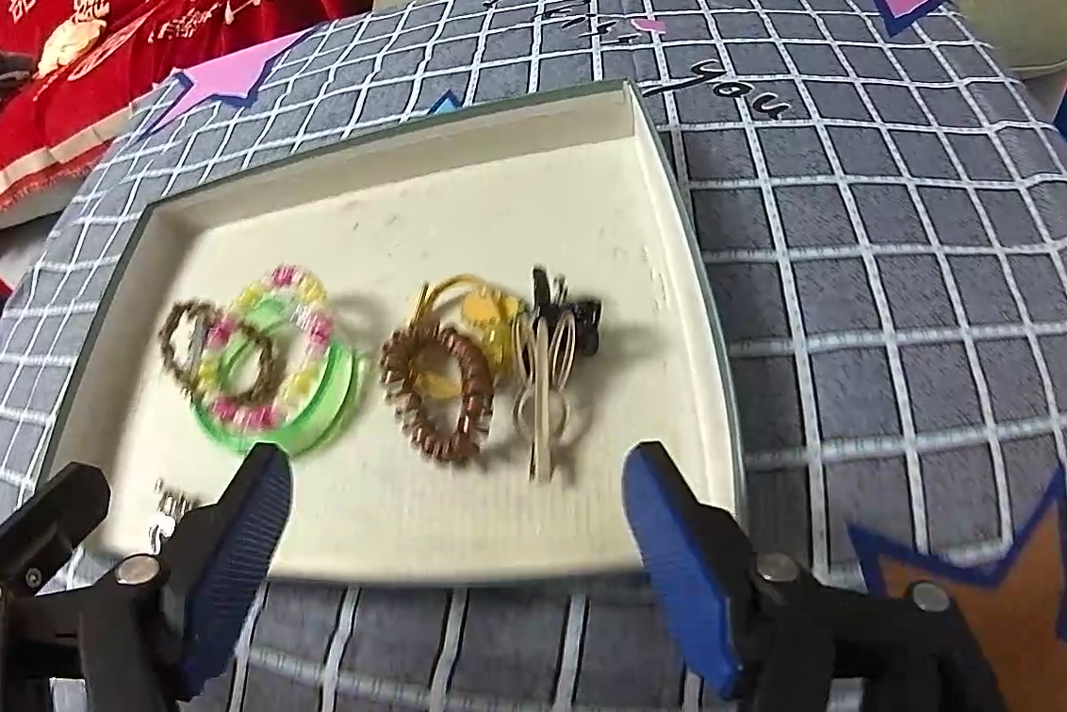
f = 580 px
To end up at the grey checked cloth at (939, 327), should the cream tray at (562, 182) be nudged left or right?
right
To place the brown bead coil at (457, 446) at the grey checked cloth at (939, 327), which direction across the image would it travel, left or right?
right
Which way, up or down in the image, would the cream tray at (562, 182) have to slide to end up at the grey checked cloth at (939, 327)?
down
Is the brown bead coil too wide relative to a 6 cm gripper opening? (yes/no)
no
